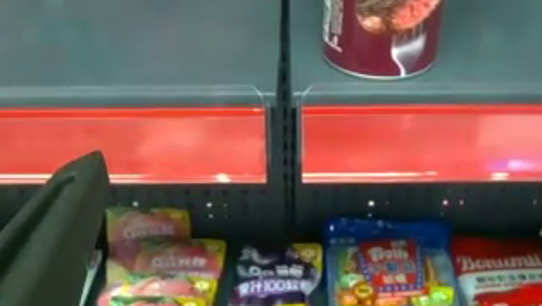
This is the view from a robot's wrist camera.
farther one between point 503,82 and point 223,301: point 223,301
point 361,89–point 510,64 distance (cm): 8.7
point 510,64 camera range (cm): 30.8
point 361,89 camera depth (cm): 29.2
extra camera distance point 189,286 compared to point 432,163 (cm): 35.4
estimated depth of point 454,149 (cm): 28.6
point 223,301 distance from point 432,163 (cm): 42.2
